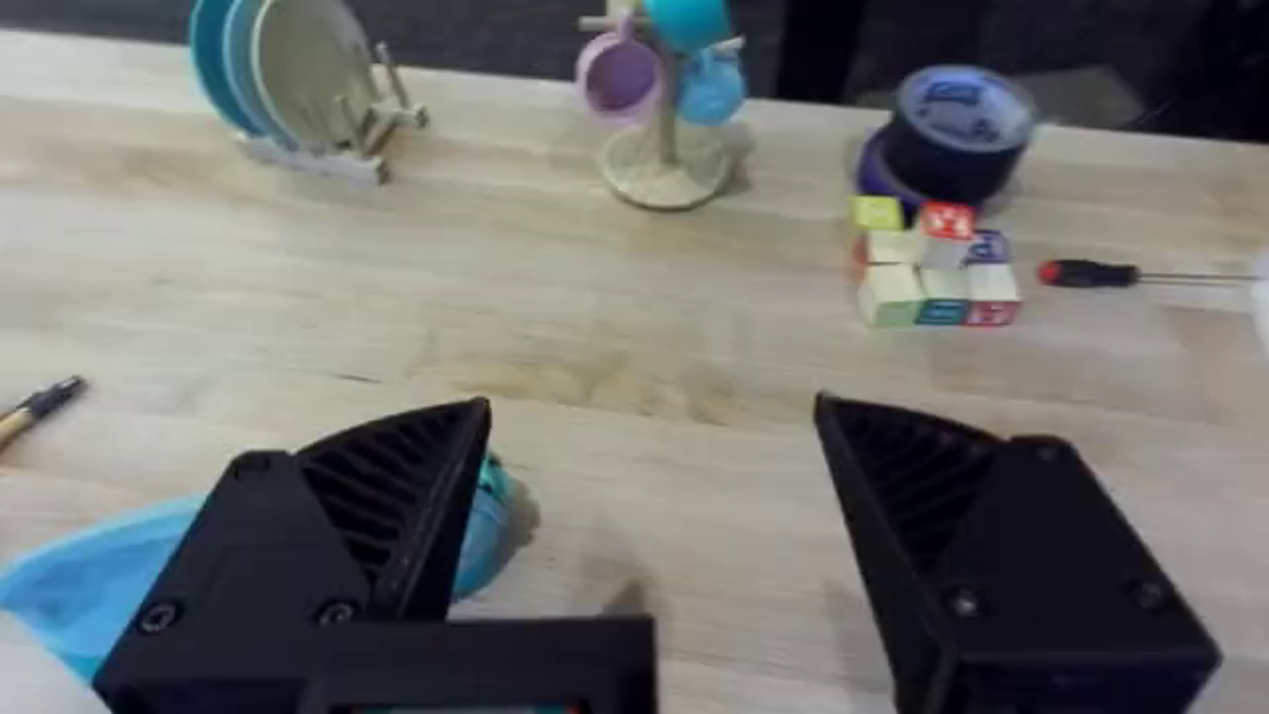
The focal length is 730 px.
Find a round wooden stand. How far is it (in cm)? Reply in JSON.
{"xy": [663, 185], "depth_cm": 55.2}
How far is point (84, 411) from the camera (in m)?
0.457
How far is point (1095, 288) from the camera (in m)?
0.504
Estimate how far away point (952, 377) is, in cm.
46.5
